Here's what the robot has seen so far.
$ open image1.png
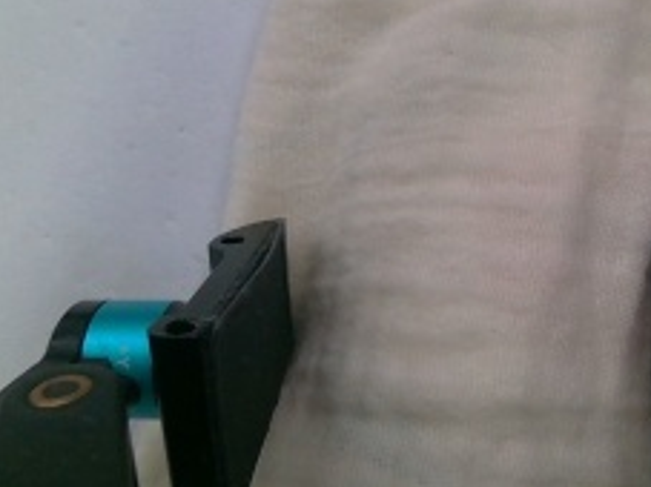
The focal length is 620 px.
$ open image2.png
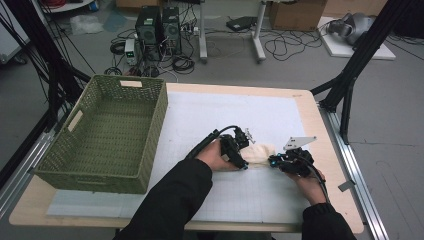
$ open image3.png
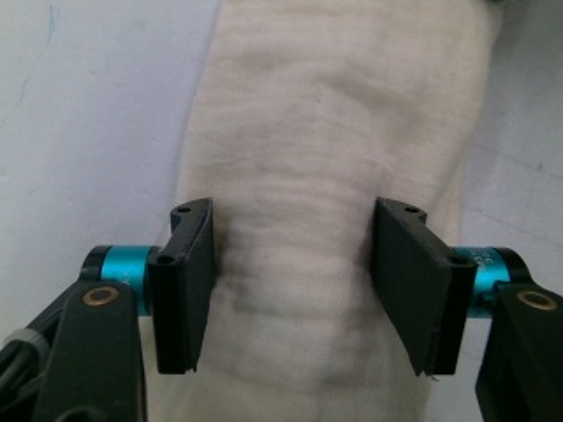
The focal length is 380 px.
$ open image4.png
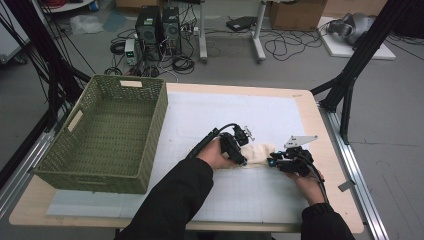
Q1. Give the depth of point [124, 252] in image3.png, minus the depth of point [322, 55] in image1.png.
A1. -0.9 in.

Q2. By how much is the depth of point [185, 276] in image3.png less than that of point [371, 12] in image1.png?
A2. 1.1 in.

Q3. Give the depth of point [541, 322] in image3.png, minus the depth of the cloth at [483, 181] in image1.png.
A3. -1.0 in.

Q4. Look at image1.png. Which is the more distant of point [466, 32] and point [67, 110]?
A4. Point [67, 110].

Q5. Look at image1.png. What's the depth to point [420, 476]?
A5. 3.2 in.

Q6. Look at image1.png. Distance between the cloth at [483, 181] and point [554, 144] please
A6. 0.5 in.

